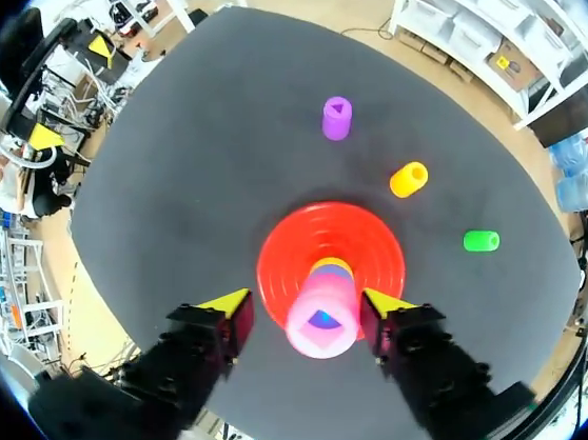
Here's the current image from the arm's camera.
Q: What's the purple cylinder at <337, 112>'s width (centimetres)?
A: I'd say 3.2 cm.
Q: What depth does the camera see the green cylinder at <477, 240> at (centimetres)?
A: The depth is 22.7 cm.
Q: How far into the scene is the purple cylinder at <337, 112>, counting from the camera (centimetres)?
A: I'd say 23.9 cm.
